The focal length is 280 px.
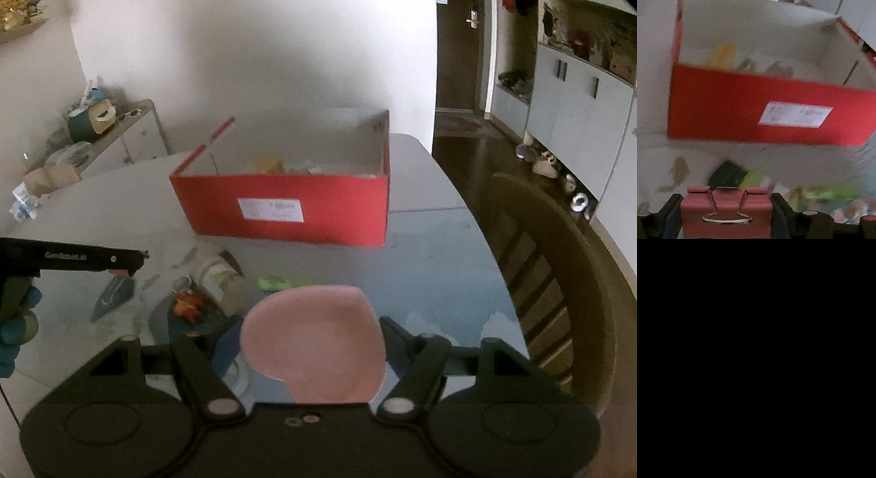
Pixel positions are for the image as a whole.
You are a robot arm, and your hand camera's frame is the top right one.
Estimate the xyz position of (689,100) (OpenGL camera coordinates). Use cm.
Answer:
(-6.3, 1.8, -26.0)

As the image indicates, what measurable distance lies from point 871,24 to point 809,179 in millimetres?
2176

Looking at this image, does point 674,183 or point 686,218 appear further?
point 674,183

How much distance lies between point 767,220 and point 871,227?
59mm

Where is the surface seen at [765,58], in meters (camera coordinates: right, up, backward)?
(0.017, 0.103, -0.470)

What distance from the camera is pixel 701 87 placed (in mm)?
250

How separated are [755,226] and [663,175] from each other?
0.165 metres

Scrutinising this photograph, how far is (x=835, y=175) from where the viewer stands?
33.3 cm

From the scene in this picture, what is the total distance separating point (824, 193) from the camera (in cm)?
29.1

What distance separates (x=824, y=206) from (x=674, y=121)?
18.5 centimetres

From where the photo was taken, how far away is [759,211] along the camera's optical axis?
13.0cm

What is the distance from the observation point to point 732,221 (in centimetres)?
12.7

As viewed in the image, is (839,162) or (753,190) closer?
(753,190)

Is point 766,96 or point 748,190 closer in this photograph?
point 748,190

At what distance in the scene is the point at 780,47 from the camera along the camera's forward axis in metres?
0.474

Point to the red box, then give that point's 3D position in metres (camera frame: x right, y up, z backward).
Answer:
(767, 112), at (0.011, 0.007, -0.293)

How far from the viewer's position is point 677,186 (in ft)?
0.864

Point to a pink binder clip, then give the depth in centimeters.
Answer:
(726, 217), 13.0 centimeters

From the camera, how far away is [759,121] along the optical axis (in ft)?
0.989
